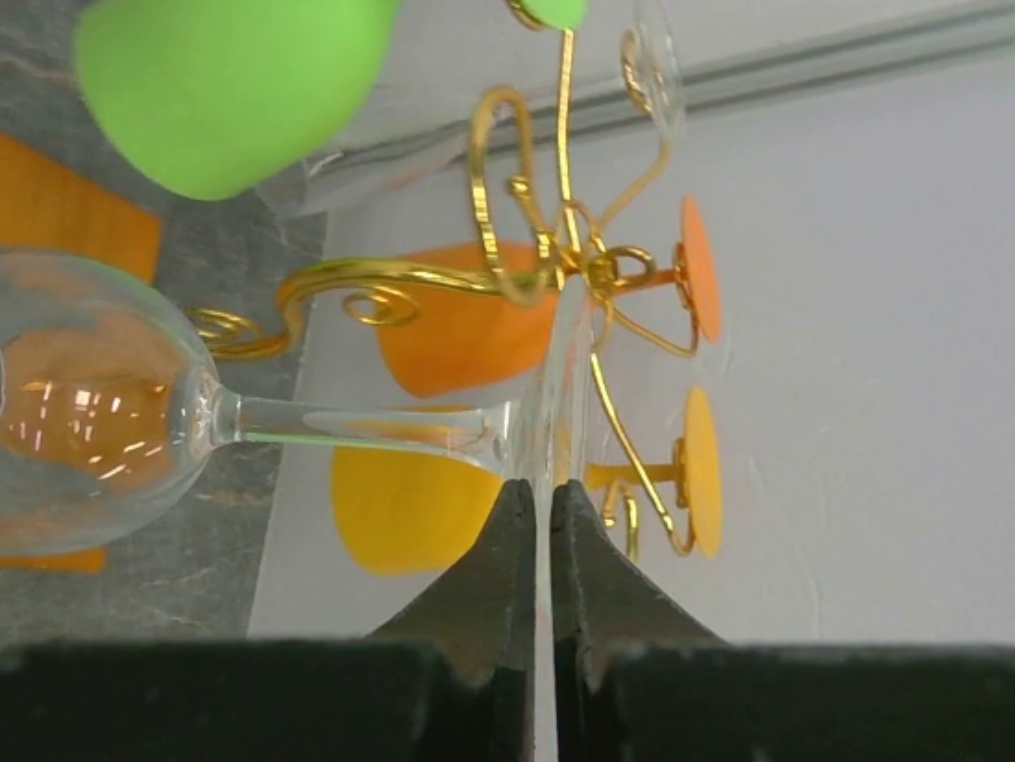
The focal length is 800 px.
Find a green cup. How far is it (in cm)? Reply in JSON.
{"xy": [228, 50], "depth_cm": 27.0}
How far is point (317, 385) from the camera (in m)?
0.63
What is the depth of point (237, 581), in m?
0.55
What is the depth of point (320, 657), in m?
0.03
